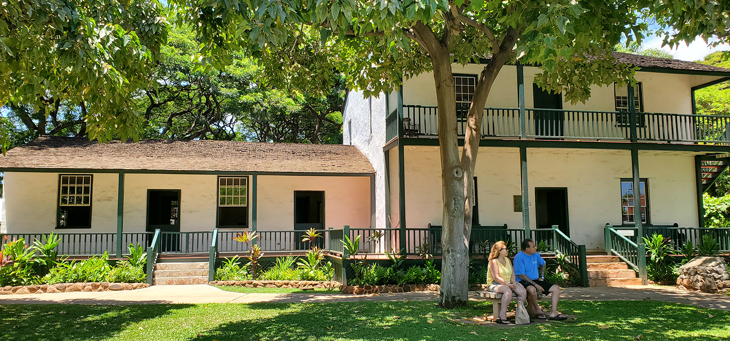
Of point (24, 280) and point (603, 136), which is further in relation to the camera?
point (603, 136)

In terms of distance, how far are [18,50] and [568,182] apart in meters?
14.8

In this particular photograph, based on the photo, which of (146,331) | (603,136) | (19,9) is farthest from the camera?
(603,136)

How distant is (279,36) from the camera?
602cm

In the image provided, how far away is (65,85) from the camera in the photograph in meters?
8.93

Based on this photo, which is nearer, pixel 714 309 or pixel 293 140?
pixel 714 309

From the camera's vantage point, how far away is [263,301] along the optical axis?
10.6 metres

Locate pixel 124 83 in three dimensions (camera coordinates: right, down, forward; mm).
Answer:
(-3454, -1254, 7332)

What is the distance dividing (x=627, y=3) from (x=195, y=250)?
45.6 ft

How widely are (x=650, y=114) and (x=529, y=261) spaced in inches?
361

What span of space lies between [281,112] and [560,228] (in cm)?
1769

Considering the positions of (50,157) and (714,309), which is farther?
(50,157)

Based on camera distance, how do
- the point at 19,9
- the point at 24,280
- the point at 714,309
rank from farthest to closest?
the point at 24,280 > the point at 714,309 > the point at 19,9

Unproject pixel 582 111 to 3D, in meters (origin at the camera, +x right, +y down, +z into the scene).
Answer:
(6.06, -1.64, 14.25)

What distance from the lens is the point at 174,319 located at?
859 centimetres

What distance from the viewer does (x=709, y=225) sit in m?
19.0

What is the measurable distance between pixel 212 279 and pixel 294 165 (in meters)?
4.79

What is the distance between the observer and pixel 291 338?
23.3 ft

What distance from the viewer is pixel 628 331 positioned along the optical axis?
7312mm

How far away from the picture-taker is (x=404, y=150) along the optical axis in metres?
15.6

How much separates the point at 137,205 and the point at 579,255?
13.5m

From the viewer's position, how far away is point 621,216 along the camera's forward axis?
54.2 feet

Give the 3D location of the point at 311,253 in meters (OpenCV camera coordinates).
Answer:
(-1.51, 2.31, 14.31)
